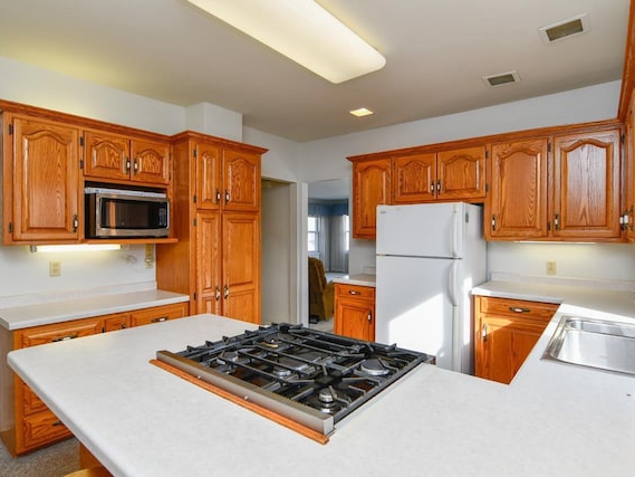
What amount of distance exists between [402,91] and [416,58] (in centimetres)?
54

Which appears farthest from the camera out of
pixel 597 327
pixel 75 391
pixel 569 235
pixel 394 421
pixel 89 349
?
pixel 569 235

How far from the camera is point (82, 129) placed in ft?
8.36

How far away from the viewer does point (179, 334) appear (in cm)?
166

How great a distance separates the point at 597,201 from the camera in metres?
2.68

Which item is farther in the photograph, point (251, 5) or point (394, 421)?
point (251, 5)

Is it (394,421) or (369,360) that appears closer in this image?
(394,421)

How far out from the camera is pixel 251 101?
328cm

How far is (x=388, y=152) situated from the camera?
3597mm

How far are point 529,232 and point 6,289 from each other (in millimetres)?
3769

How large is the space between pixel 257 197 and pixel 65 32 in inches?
70.4

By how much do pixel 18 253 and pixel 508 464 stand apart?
304 centimetres

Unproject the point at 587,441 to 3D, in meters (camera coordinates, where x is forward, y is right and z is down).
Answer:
(0.80, 0.58, 0.43)

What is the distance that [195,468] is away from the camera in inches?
28.2

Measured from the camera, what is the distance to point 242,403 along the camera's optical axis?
97 cm

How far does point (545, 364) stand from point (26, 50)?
3286mm

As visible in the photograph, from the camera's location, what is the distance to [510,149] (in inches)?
118

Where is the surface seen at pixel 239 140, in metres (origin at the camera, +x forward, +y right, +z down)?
(3.58, -0.75, -0.94)

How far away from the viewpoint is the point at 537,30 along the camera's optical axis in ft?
7.13

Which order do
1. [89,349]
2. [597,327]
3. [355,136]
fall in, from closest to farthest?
[89,349]
[597,327]
[355,136]

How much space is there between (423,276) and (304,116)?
1922 millimetres

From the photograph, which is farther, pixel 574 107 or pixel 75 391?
pixel 574 107

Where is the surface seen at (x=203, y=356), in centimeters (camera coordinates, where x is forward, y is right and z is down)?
(132, -40, 42)
